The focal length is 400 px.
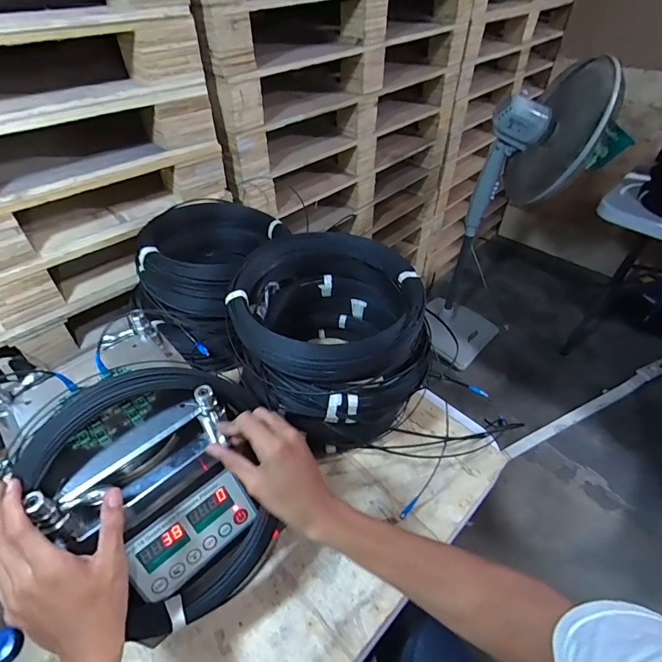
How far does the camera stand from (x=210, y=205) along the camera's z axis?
910 mm

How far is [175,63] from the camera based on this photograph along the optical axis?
783 mm

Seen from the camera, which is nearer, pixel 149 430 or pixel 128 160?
pixel 149 430

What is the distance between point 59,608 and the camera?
0.34 meters

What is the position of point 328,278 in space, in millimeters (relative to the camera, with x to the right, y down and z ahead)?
(-4, -104, 773)

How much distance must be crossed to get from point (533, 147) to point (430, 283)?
935mm

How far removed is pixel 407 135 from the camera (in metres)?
1.54

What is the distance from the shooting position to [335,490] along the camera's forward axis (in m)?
0.67

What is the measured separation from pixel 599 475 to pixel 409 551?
145.2cm

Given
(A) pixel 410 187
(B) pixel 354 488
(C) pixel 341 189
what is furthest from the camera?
(A) pixel 410 187

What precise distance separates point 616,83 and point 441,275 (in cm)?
132.2

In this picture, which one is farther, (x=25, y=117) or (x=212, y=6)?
(x=212, y=6)

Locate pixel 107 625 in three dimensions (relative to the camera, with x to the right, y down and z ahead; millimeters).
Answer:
(-200, 264, 354)

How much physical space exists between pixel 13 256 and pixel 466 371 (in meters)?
1.65

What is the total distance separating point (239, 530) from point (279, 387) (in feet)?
0.64

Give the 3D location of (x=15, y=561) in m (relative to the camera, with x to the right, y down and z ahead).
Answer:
(-0.270, 0.197, 0.338)

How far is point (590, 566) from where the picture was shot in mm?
1285

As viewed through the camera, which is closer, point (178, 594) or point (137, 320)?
point (178, 594)

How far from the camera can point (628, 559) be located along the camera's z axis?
1.31 m

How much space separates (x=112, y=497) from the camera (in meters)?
0.38

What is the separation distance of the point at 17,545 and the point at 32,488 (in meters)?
0.05

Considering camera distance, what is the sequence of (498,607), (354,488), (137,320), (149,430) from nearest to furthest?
(498,607), (149,430), (137,320), (354,488)

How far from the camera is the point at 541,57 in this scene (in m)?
1.82
